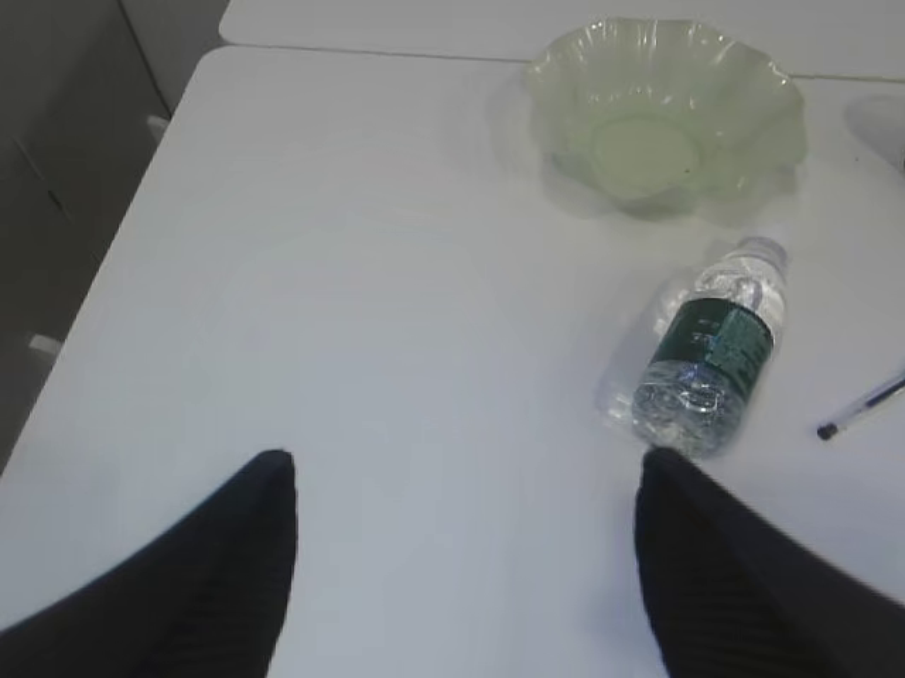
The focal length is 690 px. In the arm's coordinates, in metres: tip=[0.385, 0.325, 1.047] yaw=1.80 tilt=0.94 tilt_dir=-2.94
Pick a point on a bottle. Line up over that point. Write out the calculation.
Bottle: pixel (703, 355)
Where the gripper would land: (439, 674)
Error right in the image ~ 0.147 m
Error up in the image ~ 0.158 m
Image right, in the arm's axes = (cos(yaw), sin(yaw)) = (cos(1.80), sin(1.80)) = (-0.227, 0.974)
Image up, in the arm's axes = (-sin(yaw), cos(yaw)) = (-0.974, -0.227)
Move = error right * image right + error up * image up = 0.147 * (-0.227, 0.974) + 0.158 * (-0.974, -0.227) = (-0.187, 0.107) m
Target = tip + move = (0.385, 0.325) + (-0.187, 0.107) = (0.198, 0.432) m
Length of the move = sqrt((-0.187)**2 + 0.107**2) = 0.215 m
Lined up to begin with (within 0.02 m)? 0.215 >= 0.02, so no
